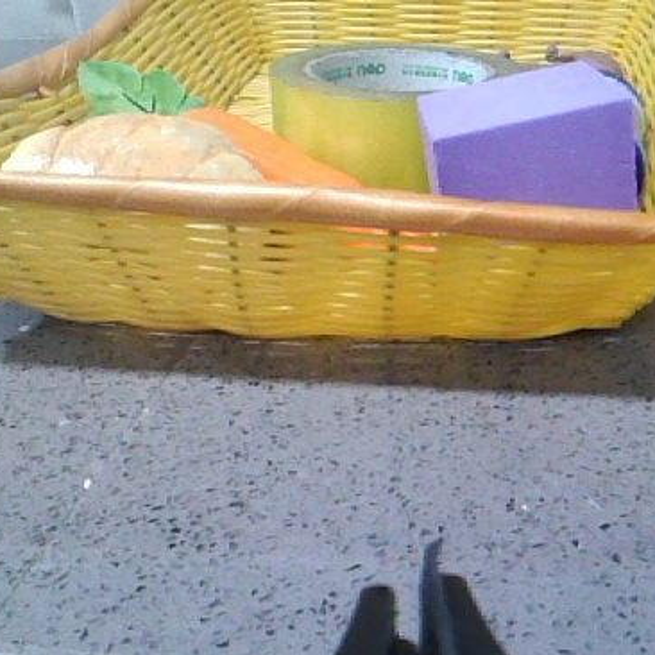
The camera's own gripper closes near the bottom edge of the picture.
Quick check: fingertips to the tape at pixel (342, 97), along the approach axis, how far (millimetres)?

261 millimetres

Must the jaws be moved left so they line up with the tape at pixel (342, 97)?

yes

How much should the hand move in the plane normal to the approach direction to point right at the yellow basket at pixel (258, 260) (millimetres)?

left by 44 millimetres, then up by 22 millimetres

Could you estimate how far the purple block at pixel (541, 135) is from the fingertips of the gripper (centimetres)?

18.9 centimetres

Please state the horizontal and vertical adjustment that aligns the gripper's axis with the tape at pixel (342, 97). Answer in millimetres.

left by 26 millimetres, then up by 64 millimetres

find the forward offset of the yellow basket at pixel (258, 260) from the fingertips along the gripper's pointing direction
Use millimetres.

153 millimetres

